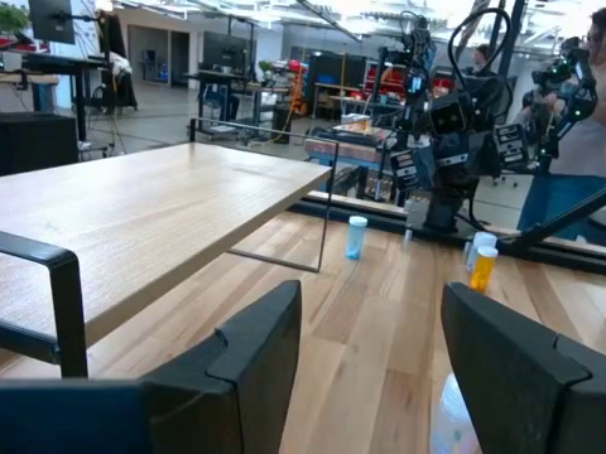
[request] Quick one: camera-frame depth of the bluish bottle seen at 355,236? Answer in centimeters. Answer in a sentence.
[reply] The distance between the lens and the bluish bottle seen at 355,236 is 61.1 centimeters.
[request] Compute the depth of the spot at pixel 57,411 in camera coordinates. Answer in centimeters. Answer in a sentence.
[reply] In this image, the depth of the spot at pixel 57,411 is roughly 3.6 centimeters.
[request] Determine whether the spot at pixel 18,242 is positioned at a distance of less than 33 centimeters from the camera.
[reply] Yes
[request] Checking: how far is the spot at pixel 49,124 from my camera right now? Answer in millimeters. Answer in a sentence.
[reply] The spot at pixel 49,124 lies at roughly 3149 millimeters from the camera.
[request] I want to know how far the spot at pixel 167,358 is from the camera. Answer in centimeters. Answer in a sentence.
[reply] The range from the camera to the spot at pixel 167,358 is 37.1 centimeters.
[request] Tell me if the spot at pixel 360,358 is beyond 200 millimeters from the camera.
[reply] Yes
